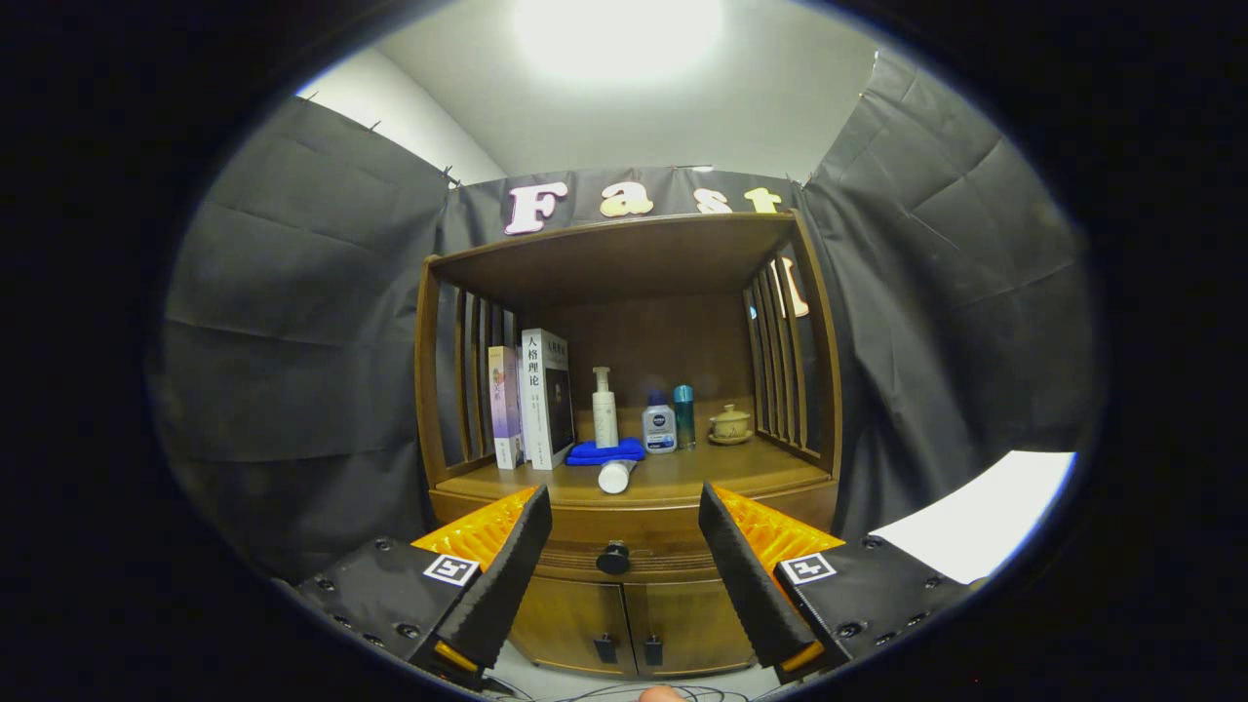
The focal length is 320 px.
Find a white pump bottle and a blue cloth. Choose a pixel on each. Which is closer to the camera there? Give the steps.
White pump bottle: pixel (604, 398), depth ≈ 58.9 cm
Blue cloth: pixel (587, 454), depth ≈ 52.0 cm
Comparison: 52.0 < 58.9
Closer to the camera: blue cloth
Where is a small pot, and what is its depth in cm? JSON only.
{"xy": [729, 425], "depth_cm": 56.9}
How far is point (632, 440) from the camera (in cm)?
61.9
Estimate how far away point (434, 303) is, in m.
0.416
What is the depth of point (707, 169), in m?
1.382
